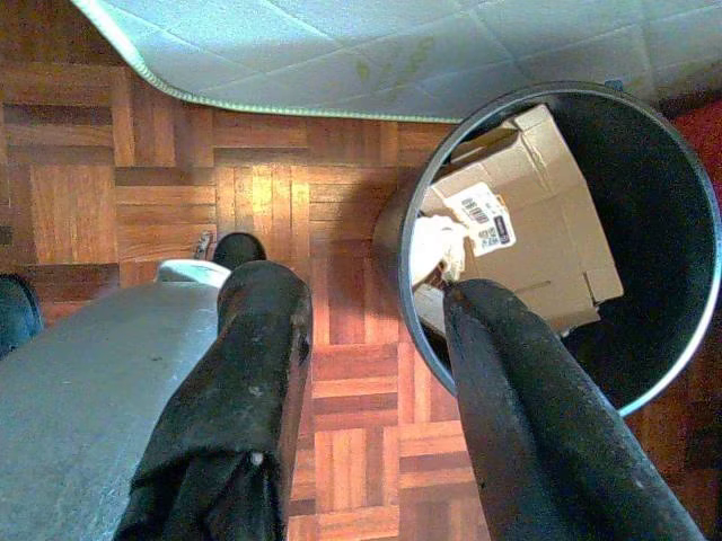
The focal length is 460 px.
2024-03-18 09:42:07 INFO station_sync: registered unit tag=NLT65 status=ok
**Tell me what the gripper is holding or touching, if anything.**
The gripper isn't holding anything between its fingers, though the right one reaches over the edge of the bin.

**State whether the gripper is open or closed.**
The gripper is open.

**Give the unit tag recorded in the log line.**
NLT65

**Please tell me the depth of the crumpled cardboard box at <530, 224> as seen from the camera. [centimeters]**
46.0

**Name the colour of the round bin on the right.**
The bin is black.

